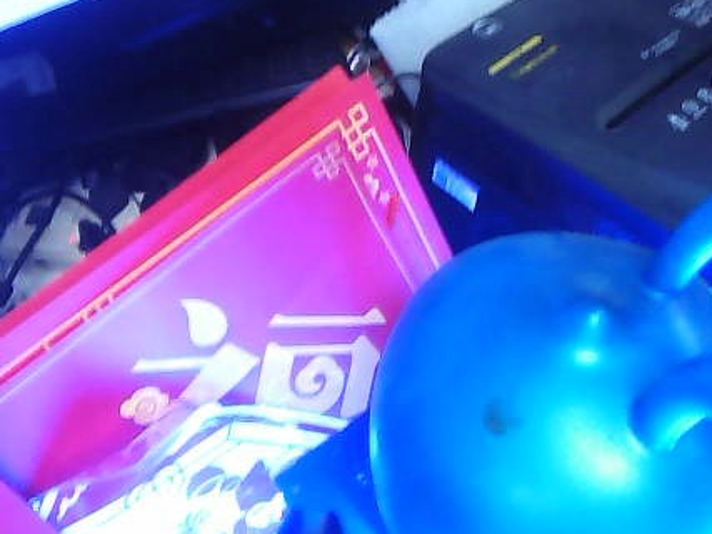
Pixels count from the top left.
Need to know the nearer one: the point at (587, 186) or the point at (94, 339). point at (94, 339)
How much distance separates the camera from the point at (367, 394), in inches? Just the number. 24.0
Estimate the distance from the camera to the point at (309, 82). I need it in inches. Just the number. 28.3
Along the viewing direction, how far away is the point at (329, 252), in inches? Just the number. 21.0
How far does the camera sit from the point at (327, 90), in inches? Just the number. 19.9
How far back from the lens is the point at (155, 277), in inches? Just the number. 18.4
